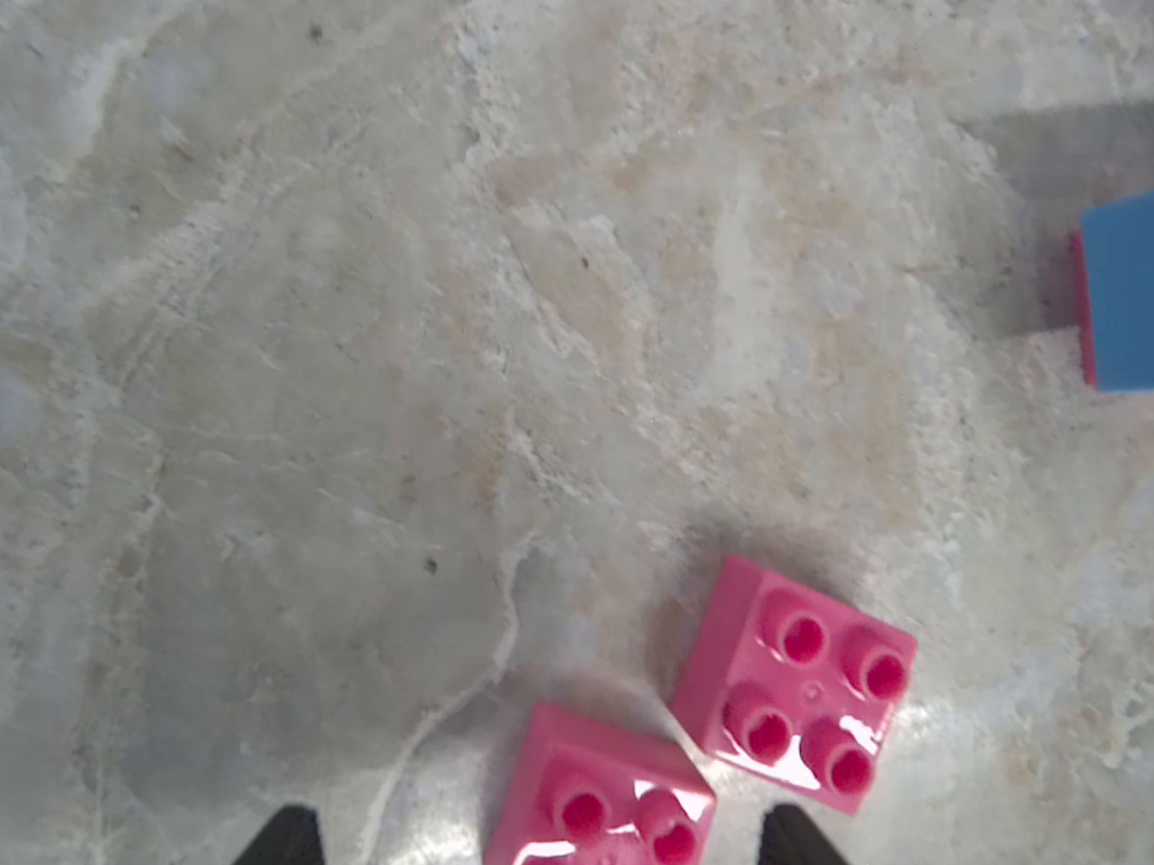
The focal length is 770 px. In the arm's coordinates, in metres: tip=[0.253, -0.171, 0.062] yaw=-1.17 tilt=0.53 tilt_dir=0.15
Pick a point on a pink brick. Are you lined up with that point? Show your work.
Pink brick: at (593, 855)
Going straight down, the gripper lands at: (506, 692)
Offset right in the image: about 0.012 m
Offset up in the image: about -0.020 m
Image right, in the arm's axes = (cos(yaw), sin(yaw)) = (cos(-1.17), sin(-1.17)) = (0.390, -0.921)
Image up, in the arm's axes = (-sin(yaw), cos(yaw)) = (0.921, 0.390)
Move = offset right * image right + offset up * image up = 0.012 * (0.390, -0.921) + (-0.020) * (0.921, 0.390) = (-0.014, -0.019) m
Goal = tip + move = (0.253, -0.171) + (-0.014, -0.019) = (0.239, -0.190) m
Distance to move = sqrt((-0.014)^2 + (-0.019)^2) = 0.024 m
Lined up (within 0.02 m)? 0.024 >= 0.02, so no
